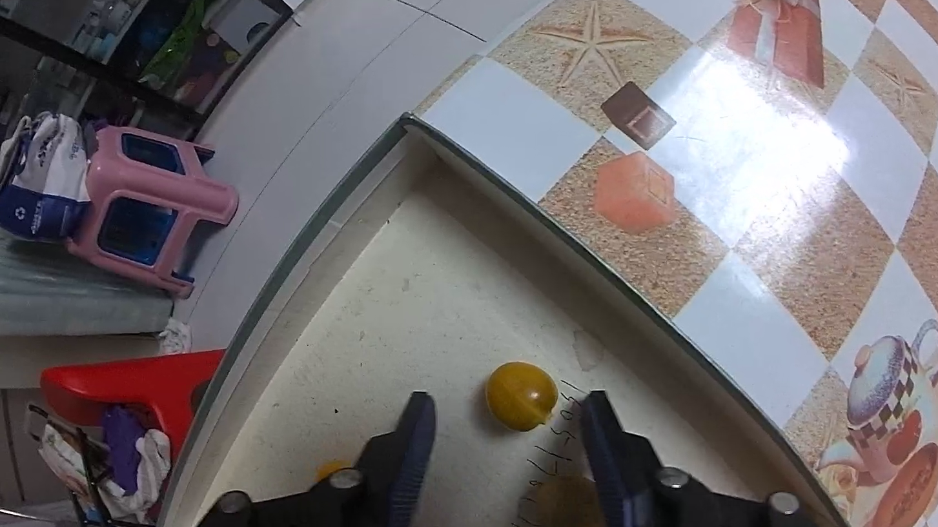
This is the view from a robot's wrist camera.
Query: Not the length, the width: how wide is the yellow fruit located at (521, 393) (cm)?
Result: 2.2 centimetres
